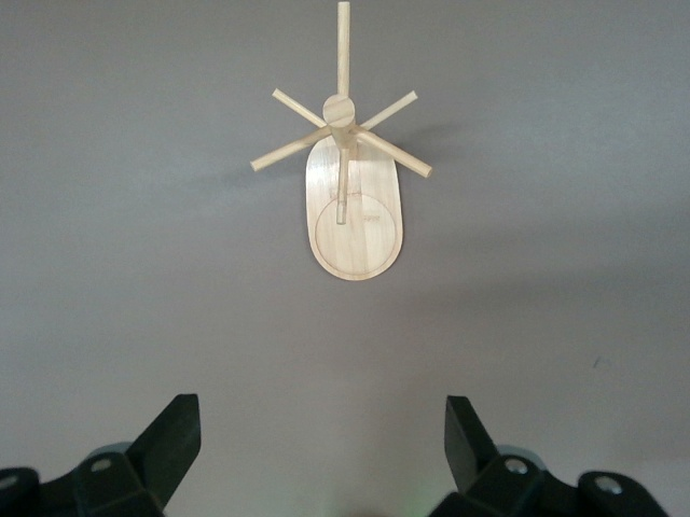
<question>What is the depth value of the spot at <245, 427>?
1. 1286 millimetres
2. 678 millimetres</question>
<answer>2. 678 millimetres</answer>
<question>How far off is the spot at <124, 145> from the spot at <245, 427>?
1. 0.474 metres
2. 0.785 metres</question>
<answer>1. 0.474 metres</answer>
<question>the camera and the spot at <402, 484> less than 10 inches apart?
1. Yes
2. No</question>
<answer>2. No</answer>
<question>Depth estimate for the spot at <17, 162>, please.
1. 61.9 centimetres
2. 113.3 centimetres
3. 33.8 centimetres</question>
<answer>1. 61.9 centimetres</answer>
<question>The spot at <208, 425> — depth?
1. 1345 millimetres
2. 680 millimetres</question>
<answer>2. 680 millimetres</answer>
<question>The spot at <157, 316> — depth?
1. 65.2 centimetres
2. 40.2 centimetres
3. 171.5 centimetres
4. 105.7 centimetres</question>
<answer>1. 65.2 centimetres</answer>
